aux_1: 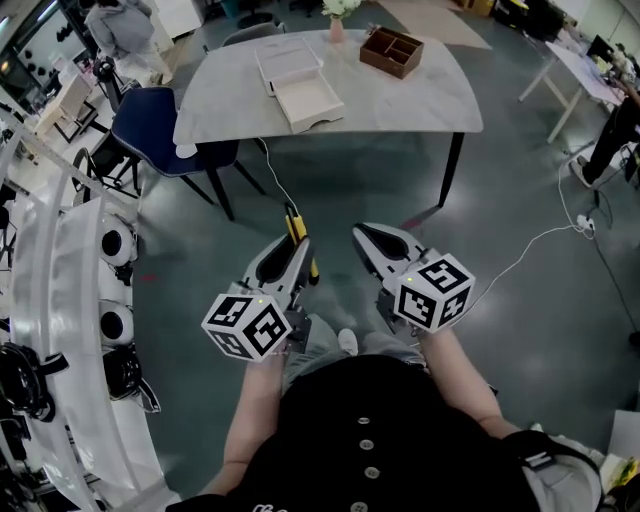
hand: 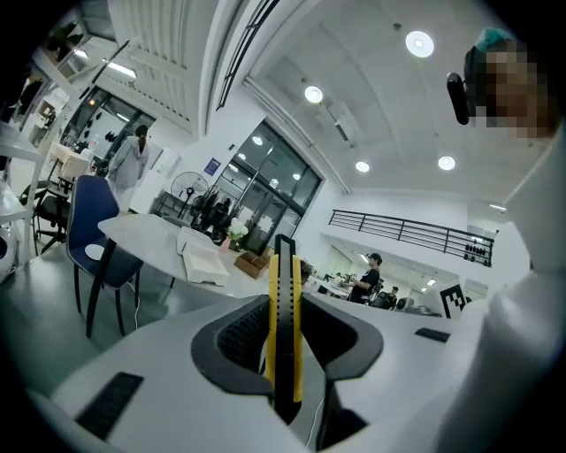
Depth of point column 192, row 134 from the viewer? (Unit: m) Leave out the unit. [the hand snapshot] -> 2.80
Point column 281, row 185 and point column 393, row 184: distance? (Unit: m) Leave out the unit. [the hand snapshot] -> 4.64
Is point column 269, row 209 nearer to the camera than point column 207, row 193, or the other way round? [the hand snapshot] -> point column 207, row 193
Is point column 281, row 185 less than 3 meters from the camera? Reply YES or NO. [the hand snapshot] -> NO
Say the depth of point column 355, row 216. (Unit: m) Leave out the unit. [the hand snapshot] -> 5.27
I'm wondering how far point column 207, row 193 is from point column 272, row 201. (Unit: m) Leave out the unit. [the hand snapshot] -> 2.29
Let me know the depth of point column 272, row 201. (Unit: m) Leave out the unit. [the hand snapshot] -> 4.88
